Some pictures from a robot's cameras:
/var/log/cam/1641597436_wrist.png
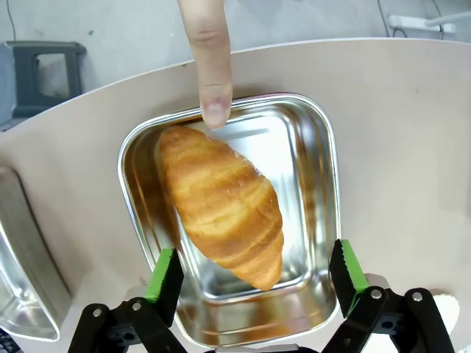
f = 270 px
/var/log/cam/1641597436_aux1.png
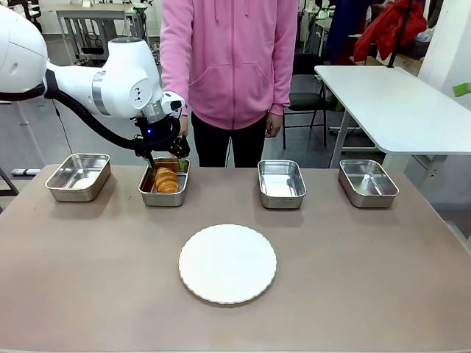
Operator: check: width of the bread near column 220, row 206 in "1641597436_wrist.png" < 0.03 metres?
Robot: No.
